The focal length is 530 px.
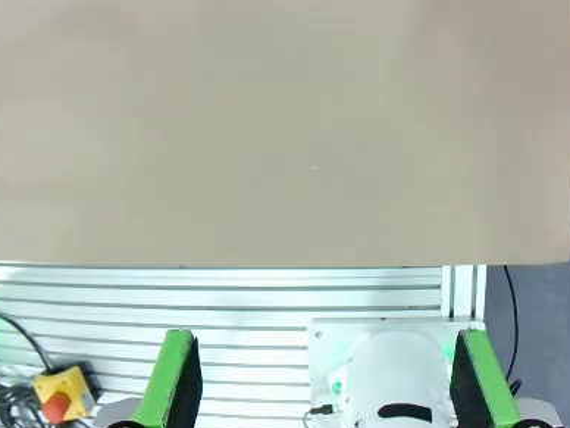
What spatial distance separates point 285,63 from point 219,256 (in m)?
0.213

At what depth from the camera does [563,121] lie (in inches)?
18.84

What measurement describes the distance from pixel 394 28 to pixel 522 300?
1177 mm

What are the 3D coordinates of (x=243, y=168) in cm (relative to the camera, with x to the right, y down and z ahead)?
(-4.3, -4.6, 54.2)

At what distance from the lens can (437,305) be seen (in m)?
0.684

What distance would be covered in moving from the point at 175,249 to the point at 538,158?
394mm

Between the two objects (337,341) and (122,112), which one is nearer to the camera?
(122,112)

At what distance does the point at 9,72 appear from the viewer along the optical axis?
1.835ft

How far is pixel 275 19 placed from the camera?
50.3 centimetres

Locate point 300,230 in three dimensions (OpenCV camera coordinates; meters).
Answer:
(0.016, 0.017, 0.547)

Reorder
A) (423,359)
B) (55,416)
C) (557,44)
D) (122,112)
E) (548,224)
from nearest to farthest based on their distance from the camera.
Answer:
(557,44) < (548,224) < (122,112) < (423,359) < (55,416)

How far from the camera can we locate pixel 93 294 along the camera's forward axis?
0.765 meters

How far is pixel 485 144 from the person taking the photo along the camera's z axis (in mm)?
498

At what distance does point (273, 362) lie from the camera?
74.0cm

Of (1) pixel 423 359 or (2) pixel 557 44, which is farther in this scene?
(1) pixel 423 359

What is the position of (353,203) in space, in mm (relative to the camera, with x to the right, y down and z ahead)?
(68, -10, 532)

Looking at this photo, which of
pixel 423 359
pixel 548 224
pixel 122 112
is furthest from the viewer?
pixel 423 359

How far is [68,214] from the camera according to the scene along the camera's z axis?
0.585 metres

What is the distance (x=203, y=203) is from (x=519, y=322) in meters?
1.212

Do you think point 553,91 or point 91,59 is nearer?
point 553,91

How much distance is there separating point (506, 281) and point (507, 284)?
0.036ft

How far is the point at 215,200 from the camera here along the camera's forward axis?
55.4 cm

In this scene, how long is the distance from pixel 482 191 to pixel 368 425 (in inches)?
10.66
